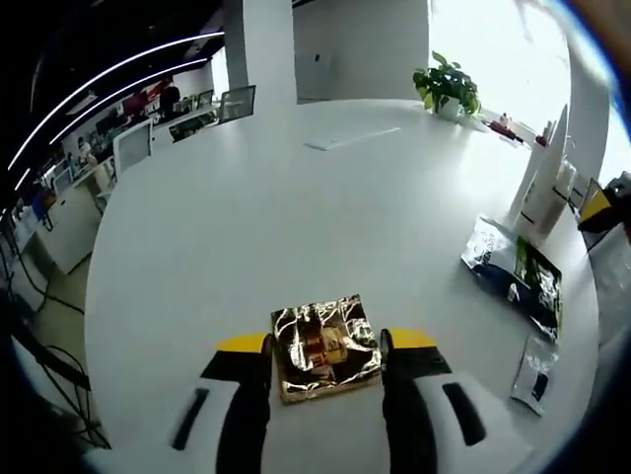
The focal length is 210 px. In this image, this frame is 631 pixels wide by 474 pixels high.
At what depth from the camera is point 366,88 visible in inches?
88.50

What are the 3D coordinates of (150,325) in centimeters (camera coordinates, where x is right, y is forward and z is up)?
(-14.1, 11.8, -7.3)

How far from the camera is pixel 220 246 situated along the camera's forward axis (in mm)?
183

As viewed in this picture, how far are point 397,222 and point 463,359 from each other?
5.60 inches

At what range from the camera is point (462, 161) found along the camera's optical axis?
33.7 centimetres

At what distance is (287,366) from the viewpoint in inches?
3.89

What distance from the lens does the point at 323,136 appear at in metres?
0.414

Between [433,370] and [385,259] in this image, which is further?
[385,259]

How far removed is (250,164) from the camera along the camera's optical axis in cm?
32.2

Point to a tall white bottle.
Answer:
(539, 188)

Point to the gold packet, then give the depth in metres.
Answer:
(324, 347), 0.106 metres

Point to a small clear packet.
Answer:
[535,361]

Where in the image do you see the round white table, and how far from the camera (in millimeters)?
(276, 207), 223 millimeters

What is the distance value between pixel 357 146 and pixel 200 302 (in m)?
0.355

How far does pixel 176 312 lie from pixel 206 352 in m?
0.046

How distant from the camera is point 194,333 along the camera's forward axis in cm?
12.0

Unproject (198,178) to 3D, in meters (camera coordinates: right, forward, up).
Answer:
(-0.209, 0.306, 0.102)

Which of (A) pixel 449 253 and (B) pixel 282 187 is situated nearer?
(A) pixel 449 253

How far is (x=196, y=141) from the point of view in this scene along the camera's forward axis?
0.524 meters

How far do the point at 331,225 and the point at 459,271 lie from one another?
128mm

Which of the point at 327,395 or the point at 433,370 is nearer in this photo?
the point at 433,370
